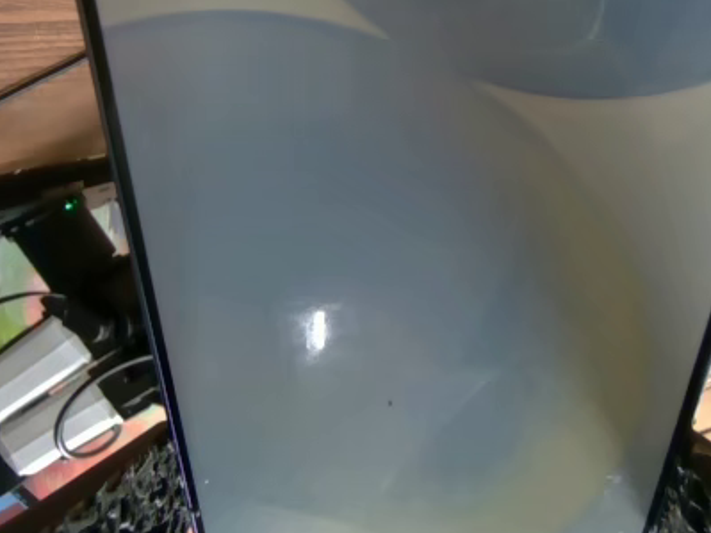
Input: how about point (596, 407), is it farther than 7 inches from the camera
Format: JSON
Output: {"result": false}
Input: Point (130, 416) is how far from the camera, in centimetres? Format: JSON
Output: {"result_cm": 51.6}
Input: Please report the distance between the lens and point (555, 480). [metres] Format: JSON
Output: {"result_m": 0.090}
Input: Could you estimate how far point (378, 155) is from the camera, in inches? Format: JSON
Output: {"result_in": 2.8}
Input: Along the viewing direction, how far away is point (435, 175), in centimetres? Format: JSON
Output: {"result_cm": 7.0}
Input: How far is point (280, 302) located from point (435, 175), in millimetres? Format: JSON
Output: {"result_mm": 27}
